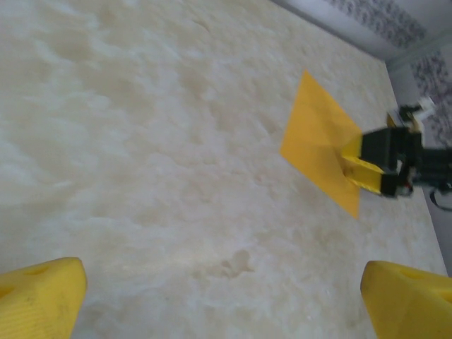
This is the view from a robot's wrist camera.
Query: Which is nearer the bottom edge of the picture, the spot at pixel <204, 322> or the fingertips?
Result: The spot at pixel <204, 322>
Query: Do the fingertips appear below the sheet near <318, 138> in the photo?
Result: Yes
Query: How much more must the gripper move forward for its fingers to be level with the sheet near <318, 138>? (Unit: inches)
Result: 14.7 inches
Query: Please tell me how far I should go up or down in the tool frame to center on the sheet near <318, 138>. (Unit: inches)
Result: 3.2 inches down
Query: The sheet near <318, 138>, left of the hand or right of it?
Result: Right
